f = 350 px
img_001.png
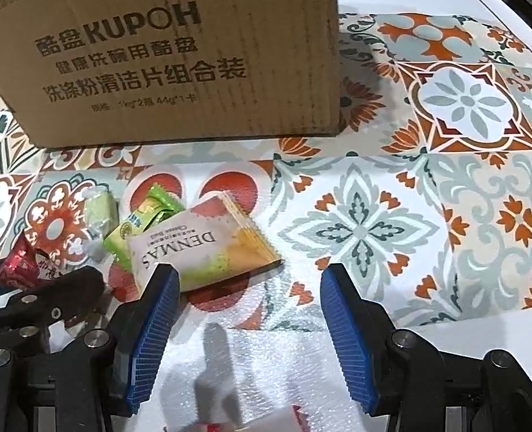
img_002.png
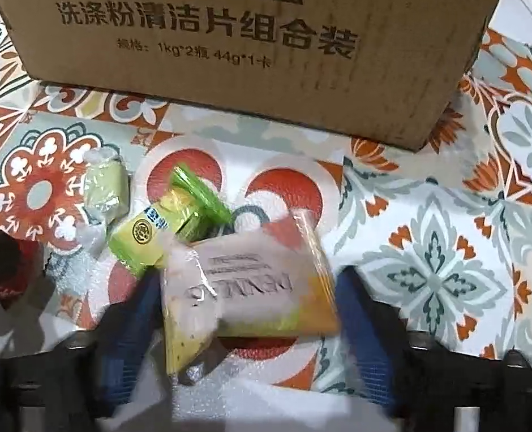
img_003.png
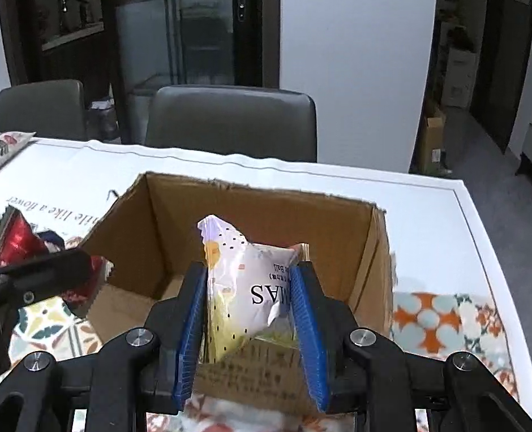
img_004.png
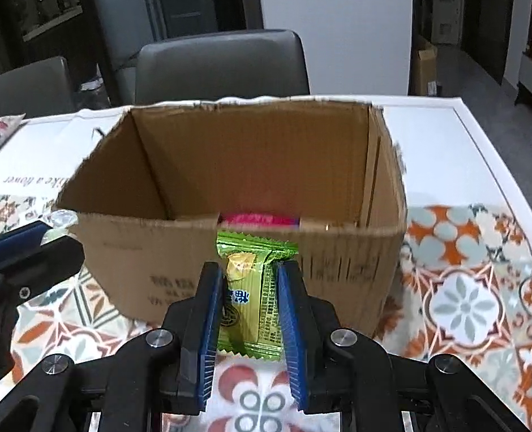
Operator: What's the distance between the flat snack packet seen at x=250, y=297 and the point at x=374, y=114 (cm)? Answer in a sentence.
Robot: The estimated distance from the point at x=374, y=114 to the flat snack packet seen at x=250, y=297 is 20.6 cm.
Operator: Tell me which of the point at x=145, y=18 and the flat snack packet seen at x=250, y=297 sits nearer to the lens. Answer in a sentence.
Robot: When the point at x=145, y=18 and the flat snack packet seen at x=250, y=297 are compared by distance to the camera, the closer is the flat snack packet seen at x=250, y=297.
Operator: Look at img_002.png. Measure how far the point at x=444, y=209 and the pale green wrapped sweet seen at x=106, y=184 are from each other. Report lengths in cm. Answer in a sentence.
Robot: A straight line from the point at x=444, y=209 to the pale green wrapped sweet seen at x=106, y=184 would be 15.1 cm long.
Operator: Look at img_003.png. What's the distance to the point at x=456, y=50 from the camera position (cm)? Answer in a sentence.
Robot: The z-distance from the camera to the point at x=456, y=50 is 269.7 cm.
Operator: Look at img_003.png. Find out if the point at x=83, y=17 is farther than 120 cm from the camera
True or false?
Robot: true
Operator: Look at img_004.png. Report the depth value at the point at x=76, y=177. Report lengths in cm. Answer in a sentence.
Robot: The camera sees the point at x=76, y=177 at a depth of 23.7 cm.
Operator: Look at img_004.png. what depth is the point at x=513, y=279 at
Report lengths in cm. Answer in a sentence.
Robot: From the lens, the point at x=513, y=279 is about 29.6 cm away.
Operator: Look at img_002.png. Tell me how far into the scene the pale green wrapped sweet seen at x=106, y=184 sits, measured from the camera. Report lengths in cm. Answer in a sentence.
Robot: Measured from the camera, the pale green wrapped sweet seen at x=106, y=184 is 13.5 cm away.
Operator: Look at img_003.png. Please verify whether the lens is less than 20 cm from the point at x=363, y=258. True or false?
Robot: false
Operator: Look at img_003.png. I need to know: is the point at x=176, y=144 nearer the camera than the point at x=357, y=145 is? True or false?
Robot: true
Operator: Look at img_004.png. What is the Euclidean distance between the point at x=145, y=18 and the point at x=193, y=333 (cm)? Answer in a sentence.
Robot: Going straight from the point at x=145, y=18 to the point at x=193, y=333 covers 163.0 cm.
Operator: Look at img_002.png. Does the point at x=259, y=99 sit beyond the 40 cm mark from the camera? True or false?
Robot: false
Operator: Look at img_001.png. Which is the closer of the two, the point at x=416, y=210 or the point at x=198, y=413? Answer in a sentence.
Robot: Between the point at x=416, y=210 and the point at x=198, y=413, the one that comes first in depth is the point at x=198, y=413.
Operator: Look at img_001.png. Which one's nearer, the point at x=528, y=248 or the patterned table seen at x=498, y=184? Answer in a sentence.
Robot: Of the point at x=528, y=248 and the patterned table seen at x=498, y=184, the shallower in depth is the point at x=528, y=248.
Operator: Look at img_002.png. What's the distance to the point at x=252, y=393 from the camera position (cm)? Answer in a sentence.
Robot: The estimated depth of the point at x=252, y=393 from the camera is 11.2 cm.
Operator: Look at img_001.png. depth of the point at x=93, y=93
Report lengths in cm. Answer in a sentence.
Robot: Seen from the camera, the point at x=93, y=93 lies at a depth of 18.1 cm.
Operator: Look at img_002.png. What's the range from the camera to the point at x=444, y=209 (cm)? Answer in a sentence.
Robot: Looking through the camera, the point at x=444, y=209 is about 14.9 cm away.
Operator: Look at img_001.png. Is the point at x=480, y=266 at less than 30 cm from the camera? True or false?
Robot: true
